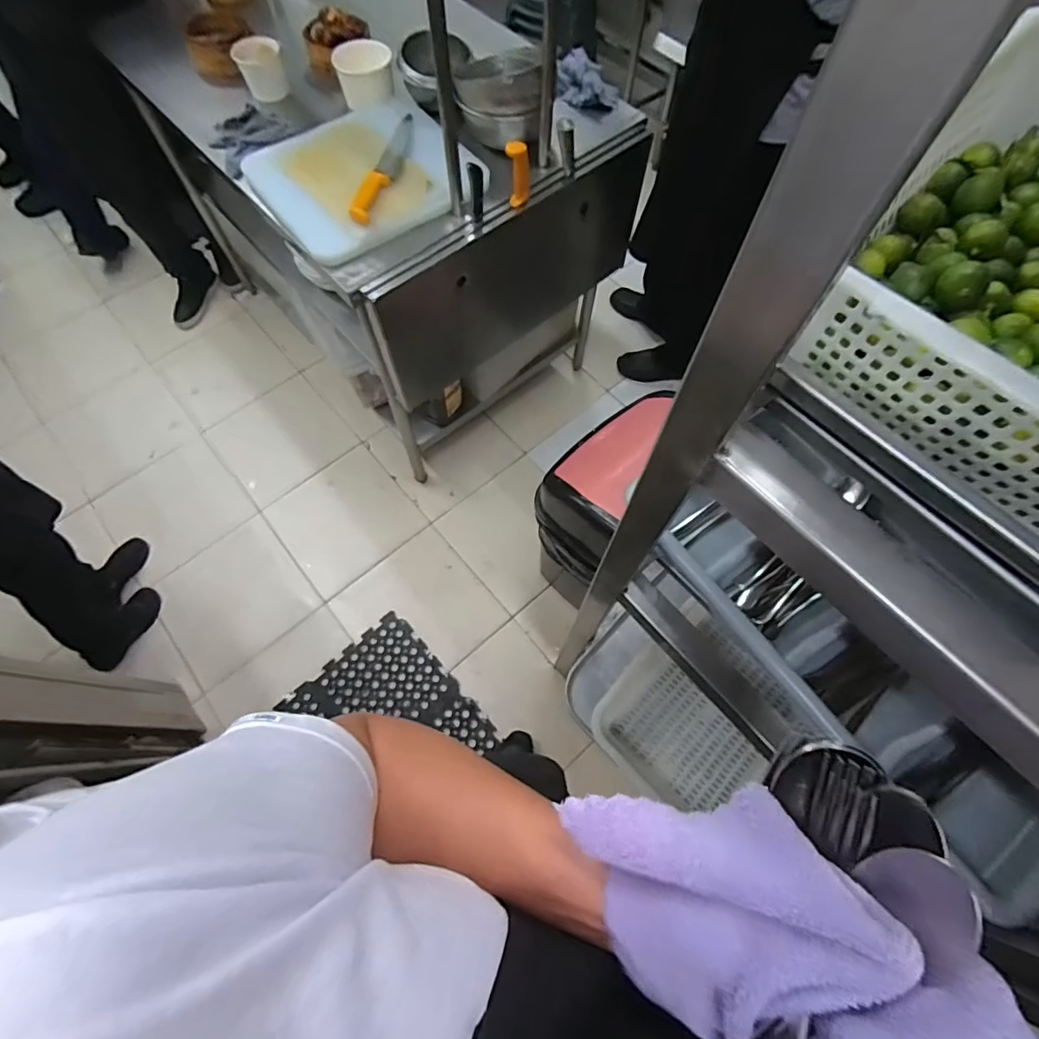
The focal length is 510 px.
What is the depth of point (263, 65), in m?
1.074
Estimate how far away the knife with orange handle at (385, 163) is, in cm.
99.1
